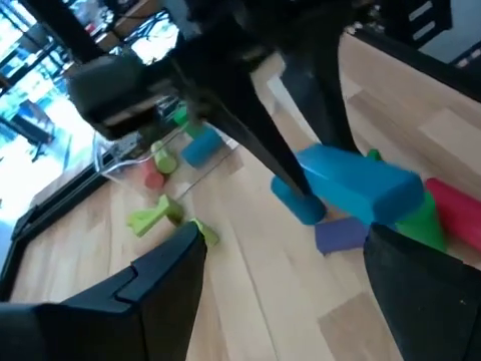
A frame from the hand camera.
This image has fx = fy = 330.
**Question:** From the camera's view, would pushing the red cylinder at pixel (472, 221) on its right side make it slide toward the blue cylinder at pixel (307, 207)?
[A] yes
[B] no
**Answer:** [A]

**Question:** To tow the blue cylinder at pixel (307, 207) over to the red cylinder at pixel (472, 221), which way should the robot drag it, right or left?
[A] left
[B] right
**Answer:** [B]

